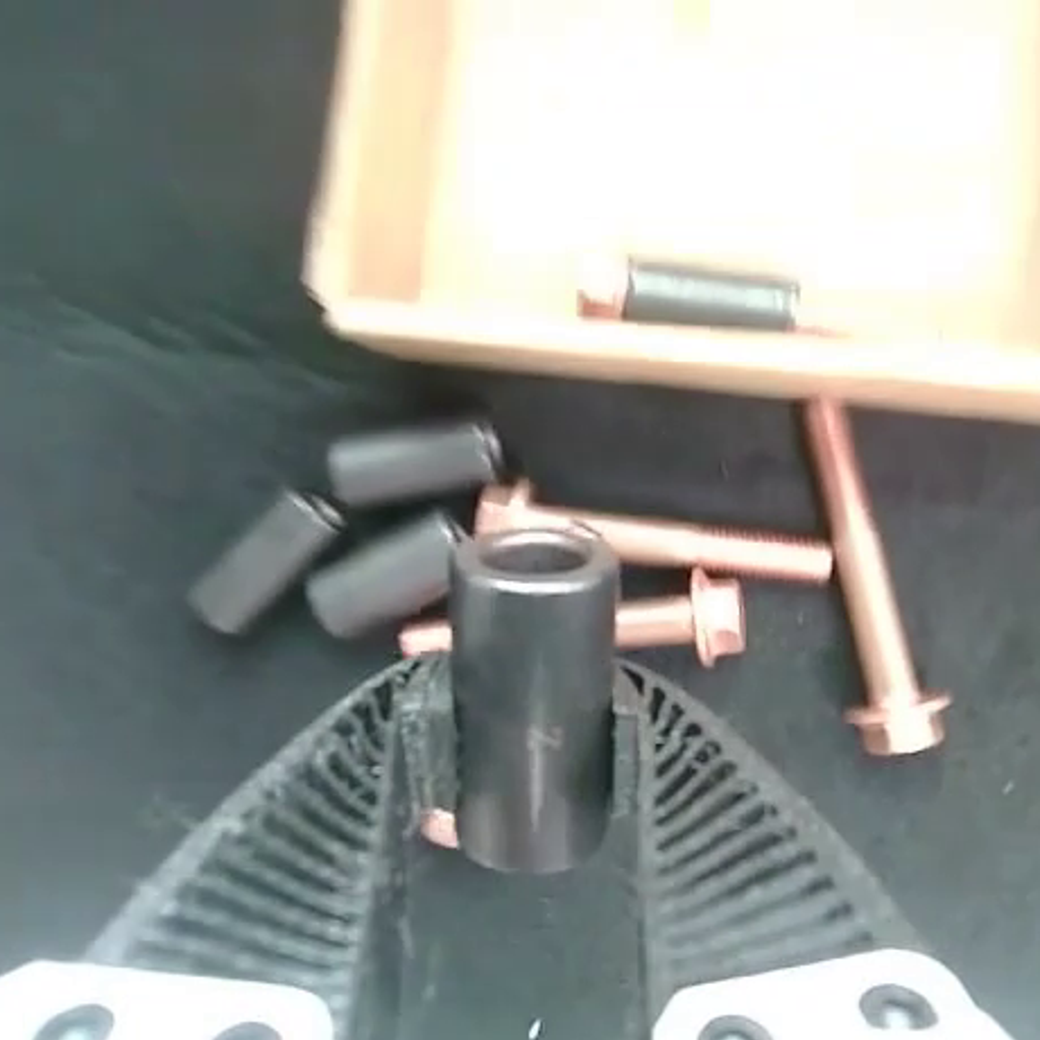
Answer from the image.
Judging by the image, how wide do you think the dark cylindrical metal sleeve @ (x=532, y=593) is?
1.8 centimeters.

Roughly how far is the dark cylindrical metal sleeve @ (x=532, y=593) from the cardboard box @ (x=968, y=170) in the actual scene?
16.9 centimeters.

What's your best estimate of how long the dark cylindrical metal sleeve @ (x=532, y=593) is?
4.1 centimeters.

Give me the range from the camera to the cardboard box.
22.5 centimeters.

